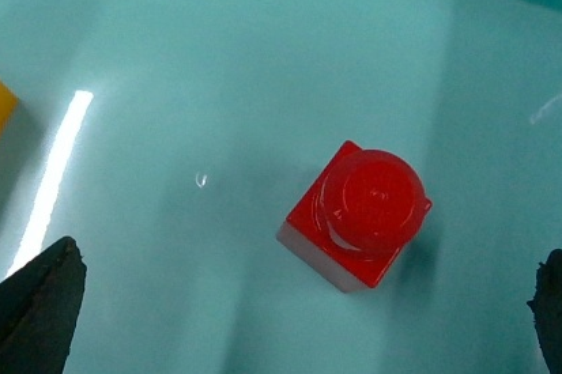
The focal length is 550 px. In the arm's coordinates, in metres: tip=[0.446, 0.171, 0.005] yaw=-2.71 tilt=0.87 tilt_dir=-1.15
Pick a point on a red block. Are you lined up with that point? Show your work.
Red block: pixel (357, 212)
Where the gripper would land if it went straight down: (278, 302)
Offset right in the picture ~ 0.015 m
Offset up in the picture ~ 0.016 m
Picture right, in the arm's axes = (cos(yaw), sin(yaw)) = (cos(-2.71), sin(-2.71)) = (-0.908, -0.418)
Picture up, in the arm's axes = (-sin(yaw), cos(yaw)) = (0.418, -0.908)
Move = offset right * picture right + offset up * picture up = 0.015 * (-0.908, -0.418) + 0.016 * (0.418, -0.908) = (-0.007, -0.021) m
Goal = tip + move = (0.446, 0.171) + (-0.007, -0.021) = (0.439, 0.150) m
Length of the move = sqrt((-0.007)**2 + (-0.021)**2) = 0.022 m
Lined up (within 0.02 m)? 0.022 >= 0.02, so no
